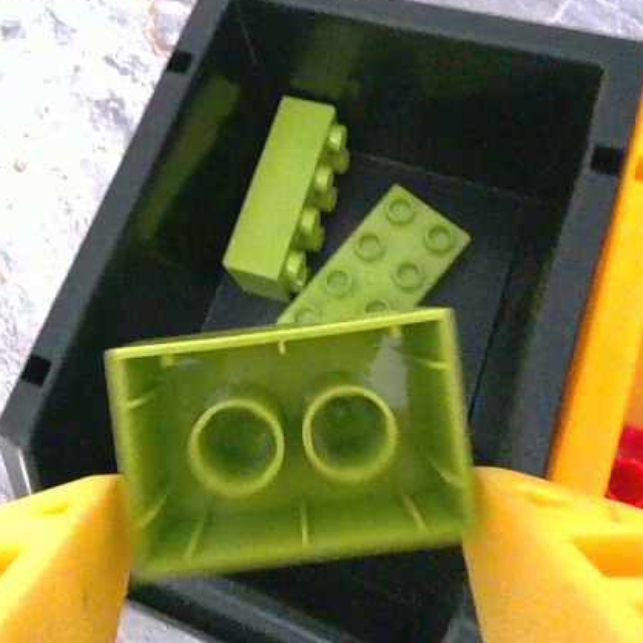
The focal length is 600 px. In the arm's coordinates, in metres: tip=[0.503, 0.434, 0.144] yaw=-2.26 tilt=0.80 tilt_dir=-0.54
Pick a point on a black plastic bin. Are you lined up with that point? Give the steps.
Black plastic bin: at (414, 34)
Where the gripper would land if lowered straight down: (298, 501)
Gap right in the picture ≈ 0.028 m
Gap up in the picture ≈ 0.117 m
Picture right, in the arm's axes = (cos(yaw), sin(yaw)) = (cos(-2.26), sin(-2.26)) = (-0.636, -0.772)
Picture up, in the arm's axes = (-sin(yaw), cos(yaw)) = (0.772, -0.636)
Move = gap right × picture right + gap up × picture up = 0.028 × (-0.636, -0.772) + 0.117 × (0.772, -0.636) = (0.073, -0.096) m
New position = tip + move = (0.503, 0.434) + (0.073, -0.096) = (0.576, 0.338) m
Distance to move = √(0.073² + (-0.096)²) = 0.121 m
Lined up (within 0.02 m)? 0.121 ≥ 0.02, so no
